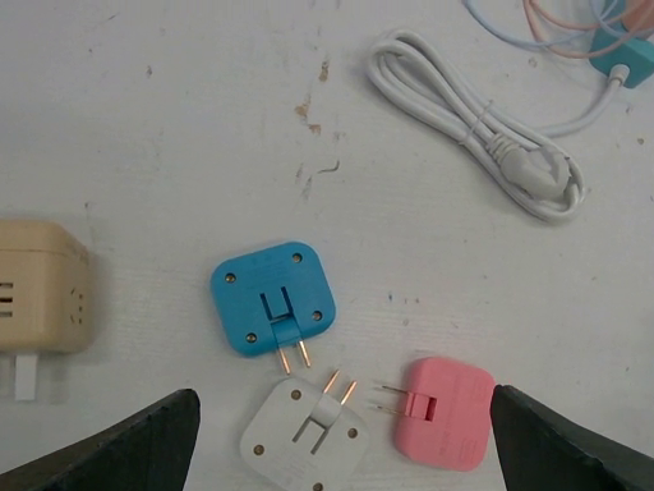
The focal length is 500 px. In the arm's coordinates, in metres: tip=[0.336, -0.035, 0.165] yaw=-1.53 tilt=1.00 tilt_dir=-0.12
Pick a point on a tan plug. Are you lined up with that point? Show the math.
Tan plug: at (23, 271)
Going straight down, the gripper lands at: (294, 386)
Offset right in the picture ~ -0.123 m
Offset up in the picture ~ 0.050 m
Picture right, in the arm's axes = (cos(yaw), sin(yaw)) = (cos(-1.53), sin(-1.53)) = (0.041, -0.999)
Picture up, in the arm's axes = (-sin(yaw), cos(yaw)) = (0.999, 0.041)
Move = offset right * picture right + offset up * picture up = -0.123 * (0.041, -0.999) + 0.050 * (0.999, 0.041) = (0.045, 0.125) m
Goal = tip + move = (0.336, -0.035) + (0.045, 0.125) = (0.381, 0.090) m
Distance to move = sqrt(0.045**2 + 0.125**2) = 0.133 m
Lined up (within 0.02 m)? 0.133 >= 0.02, so no
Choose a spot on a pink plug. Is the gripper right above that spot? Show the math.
Pink plug: at (443, 428)
Going straight down, the gripper lands at: (294, 386)
Offset right in the picture ~ 0.091 m
Offset up in the picture ~ -0.026 m
Picture right, in the arm's axes = (cos(yaw), sin(yaw)) = (cos(-1.53), sin(-1.53)) = (0.041, -0.999)
Picture up, in the arm's axes = (-sin(yaw), cos(yaw)) = (0.999, 0.041)
Move = offset right * picture right + offset up * picture up = 0.091 * (0.041, -0.999) + (-0.026) * (0.999, 0.041) = (-0.022, -0.092) m
Goal = tip + move = (0.336, -0.035) + (-0.022, -0.092) = (0.314, -0.127) m
Distance to move = sqrt((-0.022)**2 + (-0.092)**2) = 0.095 m
Lined up (within 0.02 m)? 0.095 >= 0.02, so no
